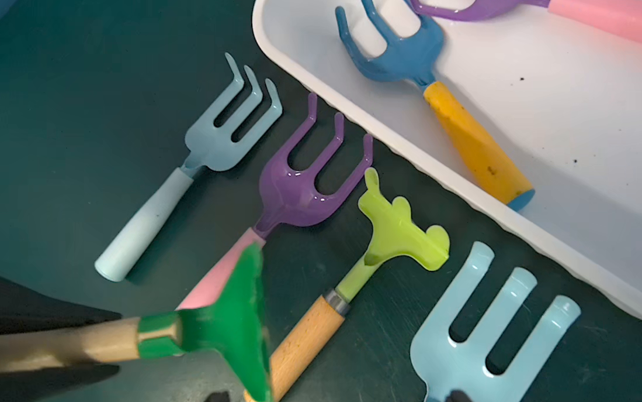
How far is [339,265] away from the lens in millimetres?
293

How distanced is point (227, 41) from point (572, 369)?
38.8 cm

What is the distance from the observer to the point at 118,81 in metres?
0.437

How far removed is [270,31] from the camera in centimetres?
29.0

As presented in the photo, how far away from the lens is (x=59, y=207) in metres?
0.402

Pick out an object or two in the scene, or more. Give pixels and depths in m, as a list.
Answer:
- pale blue rake (488, 335): 0.246 m

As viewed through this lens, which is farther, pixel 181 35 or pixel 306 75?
pixel 181 35

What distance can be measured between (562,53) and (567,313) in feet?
0.573

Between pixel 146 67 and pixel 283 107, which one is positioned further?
pixel 146 67

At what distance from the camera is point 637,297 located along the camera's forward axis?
0.555 feet

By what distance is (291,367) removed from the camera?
0.853 ft

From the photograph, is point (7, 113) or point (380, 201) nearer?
point (380, 201)

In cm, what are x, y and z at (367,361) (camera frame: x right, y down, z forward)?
(3.2, 10.2, 26.6)

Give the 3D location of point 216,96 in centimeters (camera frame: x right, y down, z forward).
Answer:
(-10.2, -9.4, 38.5)

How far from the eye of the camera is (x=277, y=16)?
11.81 inches

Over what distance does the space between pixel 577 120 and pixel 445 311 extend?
15.3 centimetres

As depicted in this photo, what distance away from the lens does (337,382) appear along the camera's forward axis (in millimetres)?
268

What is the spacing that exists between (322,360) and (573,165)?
0.211m
